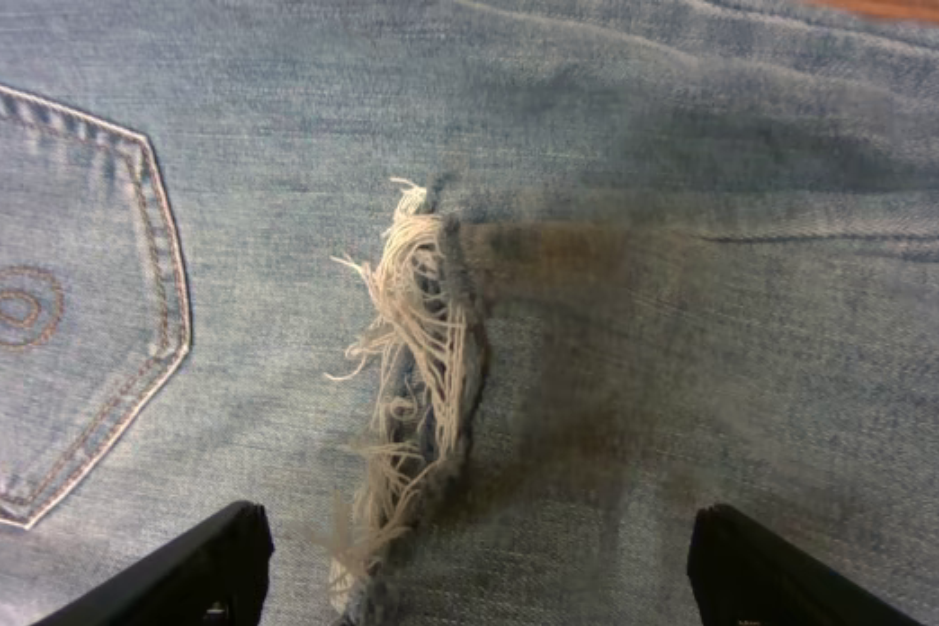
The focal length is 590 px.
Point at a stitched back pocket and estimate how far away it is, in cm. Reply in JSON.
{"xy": [49, 326], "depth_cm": 16.3}
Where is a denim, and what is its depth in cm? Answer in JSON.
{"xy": [797, 369], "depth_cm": 12.6}
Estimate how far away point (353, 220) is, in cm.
14.5
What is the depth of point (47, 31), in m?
0.147
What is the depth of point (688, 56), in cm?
13.8
